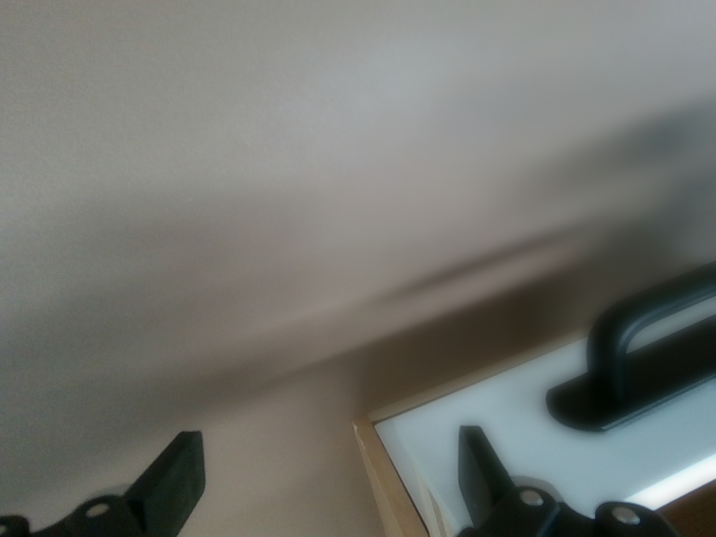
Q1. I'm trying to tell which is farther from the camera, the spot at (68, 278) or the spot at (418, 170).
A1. The spot at (418, 170).

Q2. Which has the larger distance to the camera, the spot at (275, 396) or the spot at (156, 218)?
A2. The spot at (275, 396).

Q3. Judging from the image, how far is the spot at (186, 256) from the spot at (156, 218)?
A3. 28 millimeters.

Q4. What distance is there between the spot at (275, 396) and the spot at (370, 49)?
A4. 232 millimeters.

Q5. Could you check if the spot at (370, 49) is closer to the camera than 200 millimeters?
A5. No.

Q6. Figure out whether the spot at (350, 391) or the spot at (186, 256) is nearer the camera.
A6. The spot at (186, 256).

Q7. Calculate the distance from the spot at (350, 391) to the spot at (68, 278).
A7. 191 millimeters.

